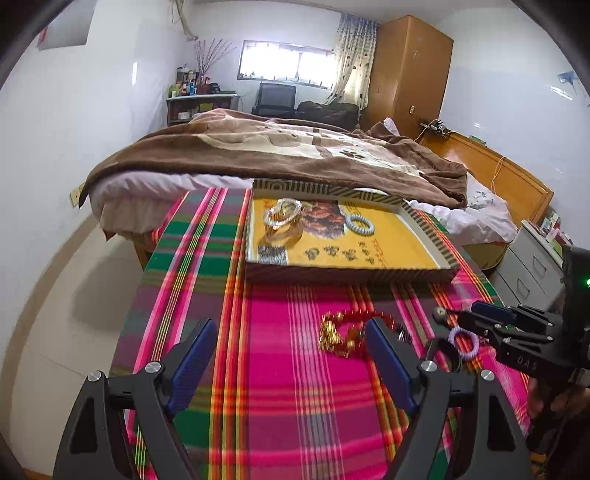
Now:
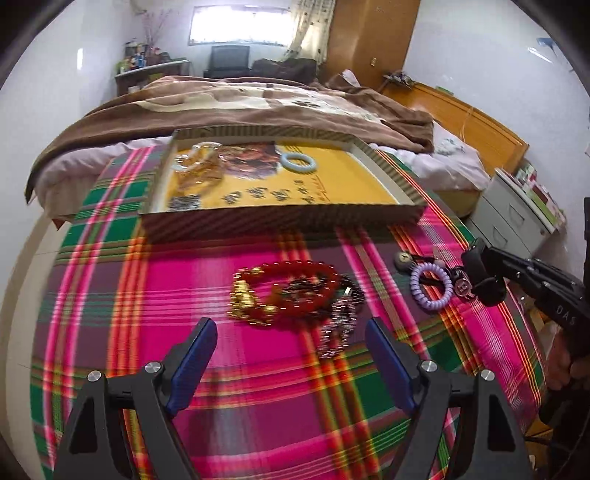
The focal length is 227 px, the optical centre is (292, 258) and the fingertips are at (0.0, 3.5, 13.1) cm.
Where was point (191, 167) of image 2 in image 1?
[280, 224]
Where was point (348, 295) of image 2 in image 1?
[401, 338]
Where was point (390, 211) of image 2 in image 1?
[432, 274]
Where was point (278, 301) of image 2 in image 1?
[356, 339]
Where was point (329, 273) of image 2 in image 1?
[388, 321]
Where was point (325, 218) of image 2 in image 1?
[385, 278]
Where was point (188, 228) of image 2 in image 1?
[282, 277]
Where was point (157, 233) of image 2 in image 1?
[255, 277]
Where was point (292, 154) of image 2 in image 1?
[354, 216]
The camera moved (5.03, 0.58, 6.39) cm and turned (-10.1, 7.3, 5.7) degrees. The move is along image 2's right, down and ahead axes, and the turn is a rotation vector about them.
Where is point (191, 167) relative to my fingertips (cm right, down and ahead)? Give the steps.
Match in image 1: (280, 224)
Lens distortion: too large to triangulate
Estimated depth ≈ 20.8 cm
Right of the camera ≈ -10.7 cm
Down from the camera ≈ -9.5 cm
Offset = (right, down, depth) - fingertips = (-10.7, -9.5, 20.8) - (0.0, 3.5, 13.1) = (-10.7, -13.0, 7.7) cm
If I closed now, would that point be between the fingertips? no
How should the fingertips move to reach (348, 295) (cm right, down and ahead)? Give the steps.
Match in image 1: (401, 338)
Lens distortion: too large to triangulate
Estimated depth ≈ 16.9 cm
Right of the camera = (x - centre x) · depth / focal length = (348 - 292) · 16.9 / 227 = 4.2 cm
Down from the camera = (y - centre y) · depth / focal length = (295 - 258) · 16.9 / 227 = 2.8 cm
Offset = (right, down, depth) - fingertips = (4.2, 2.8, 16.9) - (0.0, 3.5, 13.1) = (4.2, -0.7, 3.8) cm
If I closed now, would that point be between the fingertips? no
